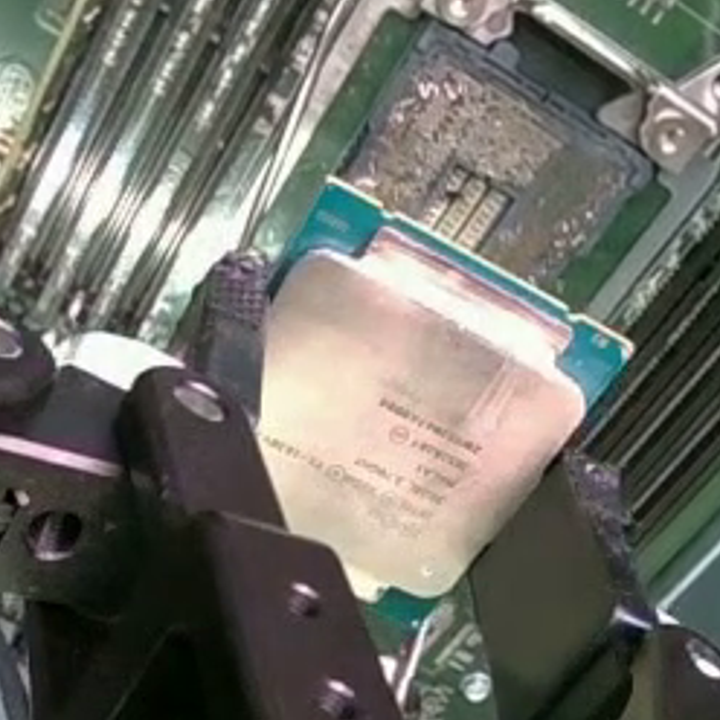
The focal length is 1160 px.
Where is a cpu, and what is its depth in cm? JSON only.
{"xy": [428, 396], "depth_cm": 14.4}
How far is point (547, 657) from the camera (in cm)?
13.4
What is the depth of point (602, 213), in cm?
22.3
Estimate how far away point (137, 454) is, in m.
0.104
